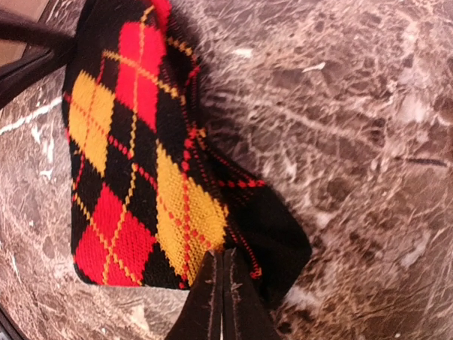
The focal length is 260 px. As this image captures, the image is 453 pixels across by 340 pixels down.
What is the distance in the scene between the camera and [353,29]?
3.21 inches

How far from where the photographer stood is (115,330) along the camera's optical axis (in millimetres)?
117

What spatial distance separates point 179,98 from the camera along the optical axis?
0.278ft

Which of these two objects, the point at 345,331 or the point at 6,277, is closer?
the point at 345,331

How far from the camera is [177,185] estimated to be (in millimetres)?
85

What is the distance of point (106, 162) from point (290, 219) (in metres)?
0.08

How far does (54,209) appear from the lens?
13.8 centimetres

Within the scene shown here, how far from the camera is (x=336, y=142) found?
0.275 ft

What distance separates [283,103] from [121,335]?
0.469ft

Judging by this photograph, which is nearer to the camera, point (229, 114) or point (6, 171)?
point (229, 114)

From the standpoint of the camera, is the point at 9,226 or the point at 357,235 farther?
the point at 9,226

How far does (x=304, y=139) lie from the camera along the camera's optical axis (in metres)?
0.09

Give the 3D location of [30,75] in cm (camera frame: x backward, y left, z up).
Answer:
(-10.6, 10.7, 5.2)

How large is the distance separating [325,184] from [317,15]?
0.220 feet

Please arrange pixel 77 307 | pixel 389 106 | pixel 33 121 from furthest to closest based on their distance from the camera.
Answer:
pixel 33 121 > pixel 77 307 > pixel 389 106

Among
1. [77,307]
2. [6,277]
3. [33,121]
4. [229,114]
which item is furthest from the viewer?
[6,277]

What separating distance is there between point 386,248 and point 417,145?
37 millimetres

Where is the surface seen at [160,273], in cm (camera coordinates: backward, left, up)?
(-9.0, 2.5, -3.9)

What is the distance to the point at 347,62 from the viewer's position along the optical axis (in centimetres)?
8.3

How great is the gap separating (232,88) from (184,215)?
0.170 feet

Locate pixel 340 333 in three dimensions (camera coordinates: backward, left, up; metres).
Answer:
(-0.079, -0.044, -0.062)

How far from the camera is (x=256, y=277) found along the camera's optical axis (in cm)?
8.2

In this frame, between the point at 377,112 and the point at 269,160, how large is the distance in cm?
4.3
